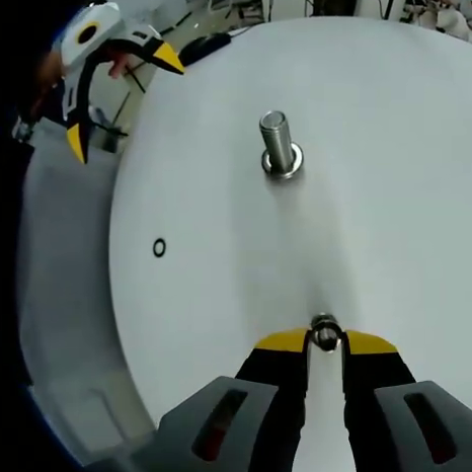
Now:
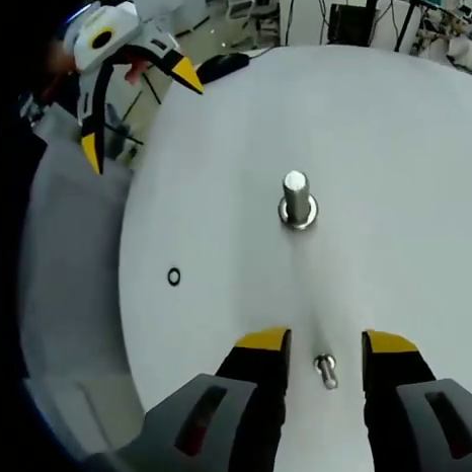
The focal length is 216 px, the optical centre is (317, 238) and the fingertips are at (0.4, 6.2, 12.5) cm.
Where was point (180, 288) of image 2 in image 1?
[166, 259]
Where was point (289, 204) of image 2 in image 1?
[270, 151]
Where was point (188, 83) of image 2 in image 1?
[170, 65]
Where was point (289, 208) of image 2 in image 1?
[271, 156]
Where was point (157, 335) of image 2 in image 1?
[146, 315]
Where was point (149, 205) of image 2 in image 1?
[136, 184]
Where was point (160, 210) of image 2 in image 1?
[147, 186]
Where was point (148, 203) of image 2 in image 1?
[135, 182]
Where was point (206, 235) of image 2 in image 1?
[191, 201]
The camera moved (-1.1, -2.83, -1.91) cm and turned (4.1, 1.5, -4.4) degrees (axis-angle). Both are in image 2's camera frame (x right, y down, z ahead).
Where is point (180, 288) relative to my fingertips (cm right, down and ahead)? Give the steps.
In image 1: (166, 259)
Lens distortion: too large to triangulate
Depth ≈ 18.1 cm
Right of the camera ≈ -13.7 cm
Down from the camera ≈ 5.0 cm
From the fingertips = (right, down, depth) − fingertips = (-13.7, 5.0, 18.1) − (0.4, 6.2, 12.5) = (-14.1, -1.2, 5.6) cm
Between the fingers? no
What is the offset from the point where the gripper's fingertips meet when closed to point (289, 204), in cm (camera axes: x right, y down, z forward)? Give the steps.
In image 1: (270, 151)
Lens distortion: too large to triangulate
Depth ≈ 16.7 cm
Right of the camera = (x − centre x) × depth ÷ focal length = (289 − 317) × 16.7 ÷ 216 = -2.2 cm
Down from the camera = (y − centre y) × depth ÷ focal length = (204 − 238) × 16.7 ÷ 216 = -2.6 cm
From the fingertips = (right, down, depth) − fingertips = (-2.2, -2.6, 16.7) − (0.4, 6.2, 12.5) = (-2.6, -8.8, 4.2) cm
Between the fingers? no
